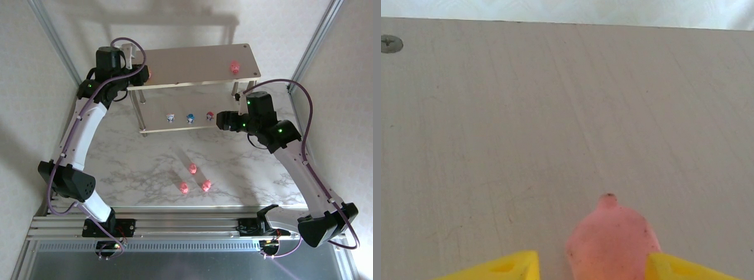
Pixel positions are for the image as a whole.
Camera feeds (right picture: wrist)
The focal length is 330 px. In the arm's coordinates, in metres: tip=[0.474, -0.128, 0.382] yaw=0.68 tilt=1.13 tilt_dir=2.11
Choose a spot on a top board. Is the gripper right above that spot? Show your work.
Top board: at (576, 95)
Going straight down, the gripper lands at: (594, 269)
Offset right in the picture ≈ -0.005 m
Offset up in the picture ≈ 0.090 m
Picture right, in the arm's axes = (cos(yaw), sin(yaw)) = (cos(0.68), sin(0.68)) = (0.778, 0.629)
Picture up, in the arm's axes = (-sin(yaw), cos(yaw)) = (-0.629, 0.778)
Move = offset right · picture right + offset up · picture up = -0.005 · (0.778, 0.629) + 0.090 · (-0.629, 0.778) = (-0.060, 0.067) m
Target = tip + move = (0.474, -0.128) + (-0.060, 0.067) = (0.414, -0.061) m
Distance to move = √((-0.060)² + 0.067²) = 0.090 m
Lined up (within 0.02 m)? 0.090 ≥ 0.02, so no
